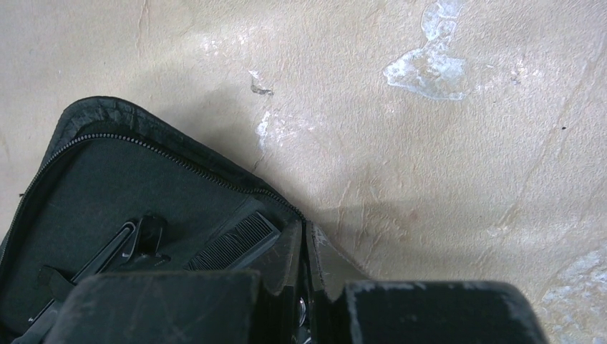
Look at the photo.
Q: The spot at (563, 162) — depth (meters)?
A: The spot at (563, 162) sits about 0.117 metres away.
Q: The spot at (484, 74) — depth (meters)?
A: The spot at (484, 74) sits about 0.121 metres away.
Q: The spot at (548, 203) — depth (meters)?
A: The spot at (548, 203) sits about 0.121 metres away.
Q: The spot at (444, 196) — depth (meters)?
A: The spot at (444, 196) sits about 0.134 metres away.
Q: The spot at (296, 182) — depth (meters)?
A: The spot at (296, 182) sits about 0.157 metres away.
